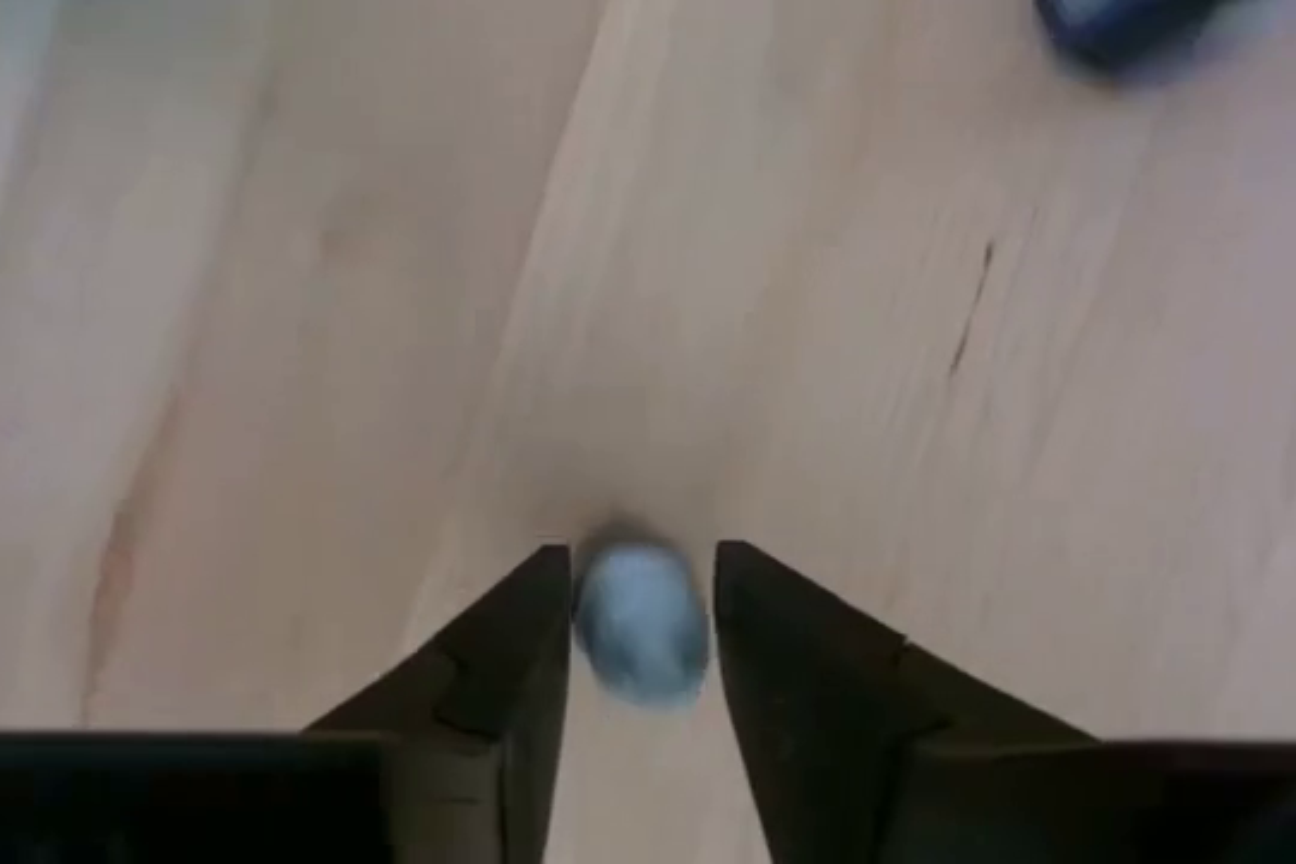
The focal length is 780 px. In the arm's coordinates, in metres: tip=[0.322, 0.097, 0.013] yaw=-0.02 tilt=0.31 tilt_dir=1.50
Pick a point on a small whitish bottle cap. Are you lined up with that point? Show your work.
Small whitish bottle cap: at (639, 618)
Where the gripper would land: (647, 569)
Error right in the picture ≈ -0.001 m
Error up in the picture ≈ -0.006 m
Picture right, in the arm's axes = (cos(yaw), sin(yaw)) = (cos(-0.02), sin(-0.02)) = (1.000, -0.020)
Picture up, in the arm's axes = (-sin(yaw), cos(yaw)) = (0.020, 1.000)
Move = error right × picture right + error up × picture up = -0.001 × (1.000, -0.020) + (-0.006) × (0.020, 1.000) = (-0.001, -0.006) m
Goal = tip + move = (0.322, 0.097) + (-0.001, -0.006) = (0.321, 0.091) m
Length of the move = √((-0.001)² + (-0.006)²) = 0.006 m
Lined up (within 0.02 m)? 0.006 < 0.02, so yes
